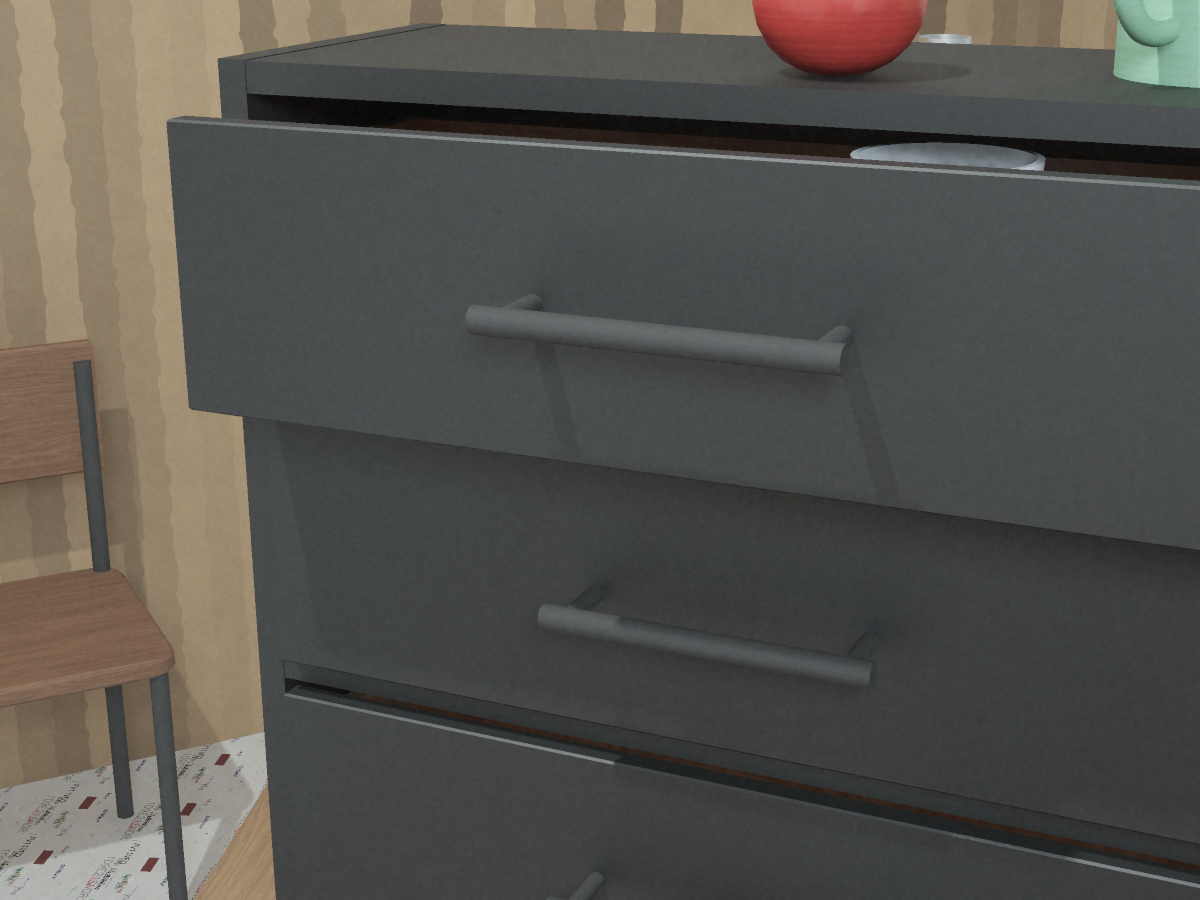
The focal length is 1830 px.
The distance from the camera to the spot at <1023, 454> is 0.627 metres.
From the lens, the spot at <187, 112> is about 3.086 metres away.
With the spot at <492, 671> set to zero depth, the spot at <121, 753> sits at 2.319 metres.
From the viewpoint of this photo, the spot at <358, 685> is 0.864 metres away.
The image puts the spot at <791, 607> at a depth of 0.743 metres.
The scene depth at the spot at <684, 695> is 0.777 metres.
